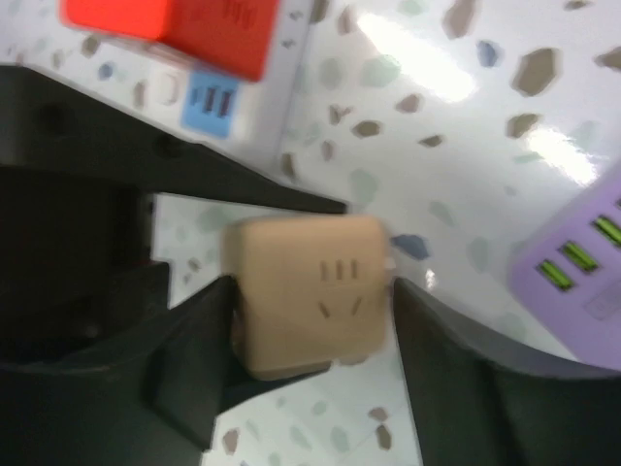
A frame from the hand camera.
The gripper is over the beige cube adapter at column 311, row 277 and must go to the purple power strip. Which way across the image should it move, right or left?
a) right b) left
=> a
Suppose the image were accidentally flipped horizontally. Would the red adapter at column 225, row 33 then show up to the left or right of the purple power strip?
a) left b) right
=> b
